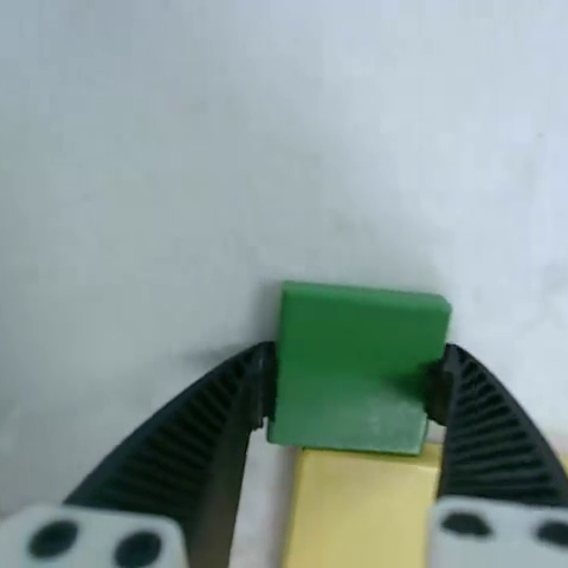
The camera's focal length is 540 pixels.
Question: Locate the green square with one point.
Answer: 361,366

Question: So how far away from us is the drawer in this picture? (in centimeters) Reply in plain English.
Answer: I'd need a view that shows the drawer, and this one doesn't.

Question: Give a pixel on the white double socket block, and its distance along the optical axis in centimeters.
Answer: I can't answer that: there isn't a white double socket block in the photo.

